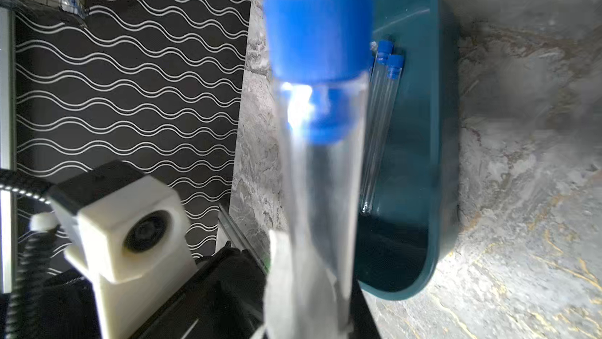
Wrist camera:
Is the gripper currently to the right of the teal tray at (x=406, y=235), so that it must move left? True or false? False
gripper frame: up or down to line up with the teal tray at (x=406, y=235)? Down
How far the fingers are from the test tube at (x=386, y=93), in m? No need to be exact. Roughly 0.20 m
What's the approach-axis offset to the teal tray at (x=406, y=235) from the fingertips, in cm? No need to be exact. Roughly 12 cm
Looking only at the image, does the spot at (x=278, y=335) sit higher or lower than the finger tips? Lower
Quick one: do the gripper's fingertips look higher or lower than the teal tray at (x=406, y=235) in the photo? Lower
